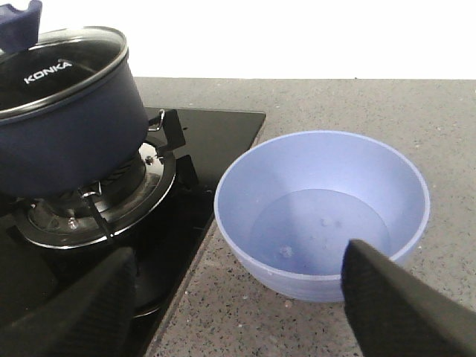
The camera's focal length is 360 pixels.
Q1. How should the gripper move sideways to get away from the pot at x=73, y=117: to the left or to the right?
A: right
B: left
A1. A

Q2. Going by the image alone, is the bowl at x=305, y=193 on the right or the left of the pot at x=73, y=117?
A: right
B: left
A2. A

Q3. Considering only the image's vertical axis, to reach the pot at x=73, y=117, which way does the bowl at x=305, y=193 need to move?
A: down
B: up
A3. B

